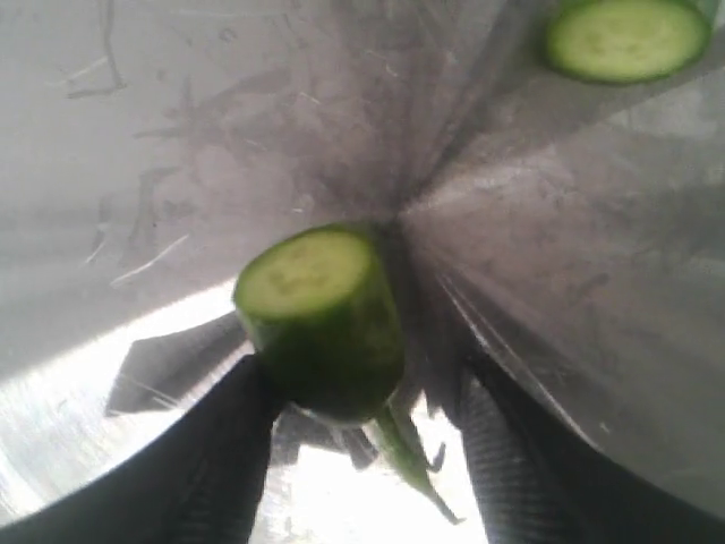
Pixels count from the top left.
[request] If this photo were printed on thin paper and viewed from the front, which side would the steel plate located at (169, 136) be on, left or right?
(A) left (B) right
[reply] A
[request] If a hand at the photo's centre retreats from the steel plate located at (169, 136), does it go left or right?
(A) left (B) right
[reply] B
